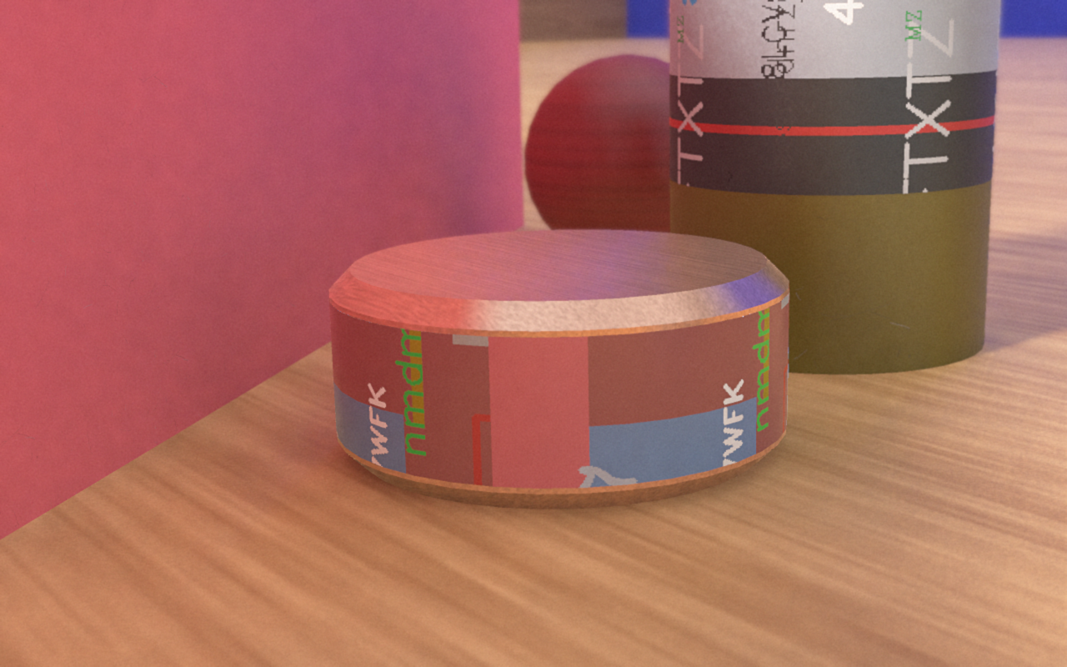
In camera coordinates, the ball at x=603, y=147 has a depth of 42.5 cm.
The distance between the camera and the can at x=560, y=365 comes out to 22.5 cm.
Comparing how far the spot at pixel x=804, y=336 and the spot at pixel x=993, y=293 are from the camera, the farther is the spot at pixel x=993, y=293.
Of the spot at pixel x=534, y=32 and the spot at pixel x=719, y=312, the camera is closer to the spot at pixel x=719, y=312.
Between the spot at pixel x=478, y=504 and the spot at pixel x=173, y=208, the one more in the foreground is the spot at pixel x=478, y=504.
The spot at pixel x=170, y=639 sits 18.8 cm from the camera.
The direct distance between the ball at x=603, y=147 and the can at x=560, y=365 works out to 21.0 cm.
